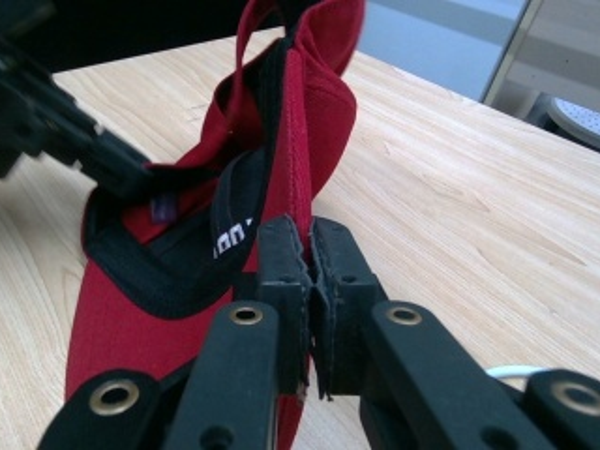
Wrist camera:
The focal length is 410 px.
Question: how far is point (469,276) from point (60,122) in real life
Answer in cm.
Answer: Looks like 26.7 cm.

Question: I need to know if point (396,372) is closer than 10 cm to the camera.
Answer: yes

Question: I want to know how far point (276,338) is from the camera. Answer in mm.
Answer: Close to 67 mm.

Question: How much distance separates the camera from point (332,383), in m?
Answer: 0.083 m, roughly.

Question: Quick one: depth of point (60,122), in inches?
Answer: Point (60,122) sits about 8.4 in away.

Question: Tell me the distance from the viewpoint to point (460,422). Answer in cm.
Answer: Point (460,422) sits about 5.1 cm away.

